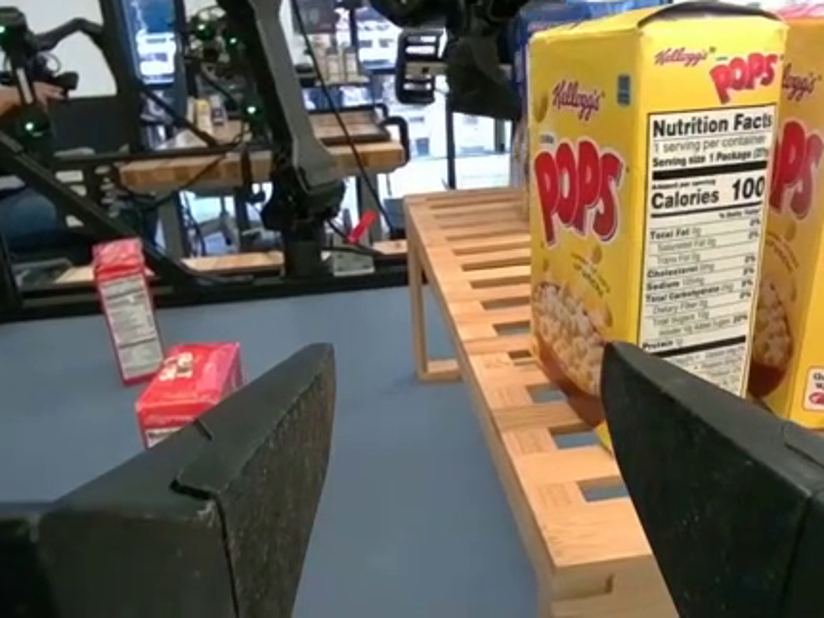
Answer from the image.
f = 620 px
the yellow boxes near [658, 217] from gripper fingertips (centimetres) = 7
